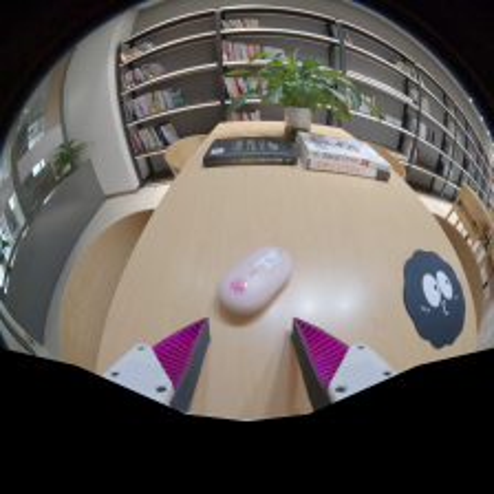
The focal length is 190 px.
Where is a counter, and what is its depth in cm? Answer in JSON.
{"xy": [199, 221], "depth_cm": 32.5}
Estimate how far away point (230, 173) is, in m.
0.44
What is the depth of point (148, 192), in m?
1.95
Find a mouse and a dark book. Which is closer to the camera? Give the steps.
Mouse: pixel (256, 276), depth ≈ 20.8 cm
Dark book: pixel (250, 151), depth ≈ 46.4 cm
Comparison: 20.8 < 46.4
Closer: mouse
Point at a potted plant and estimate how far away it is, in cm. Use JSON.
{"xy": [303, 89], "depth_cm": 37.9}
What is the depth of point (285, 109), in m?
0.54
